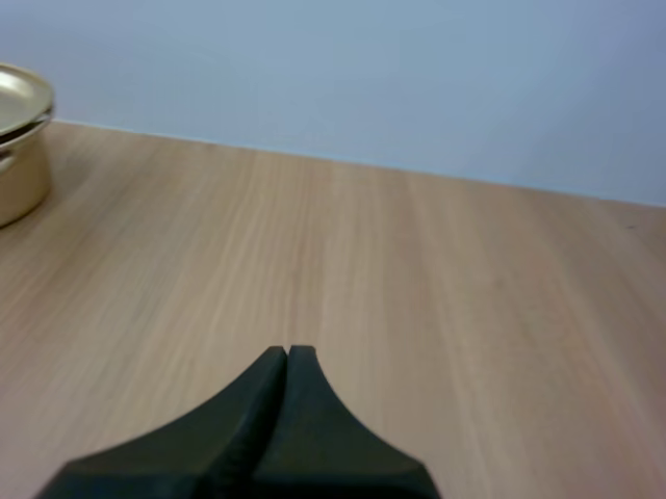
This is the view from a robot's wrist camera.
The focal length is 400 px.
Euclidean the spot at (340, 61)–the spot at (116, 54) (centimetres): 21.7
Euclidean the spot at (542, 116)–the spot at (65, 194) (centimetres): 44.5
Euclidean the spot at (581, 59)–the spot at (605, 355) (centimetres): 27.2
